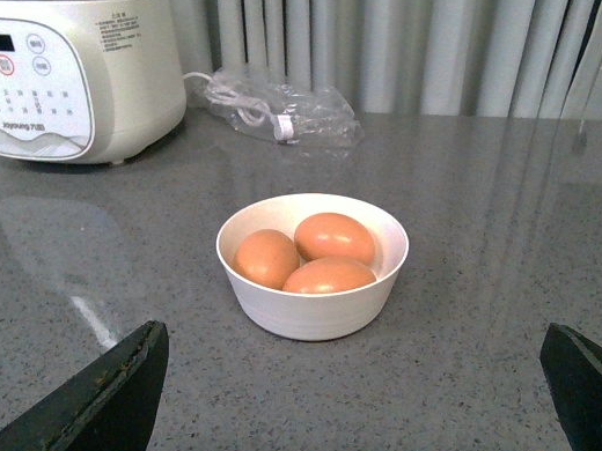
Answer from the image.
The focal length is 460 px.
* **depth of pixel (479, 260):** 0.34 m
* **distance pixel (293, 281) to pixel (441, 442):** 0.11 m
* **distance camera to pixel (199, 317):** 0.29 m
* **point-to-point distance pixel (207, 128)–pixel (59, 82):** 0.21 m
* **deeper of pixel (59, 82) and pixel (207, 128):** pixel (207, 128)
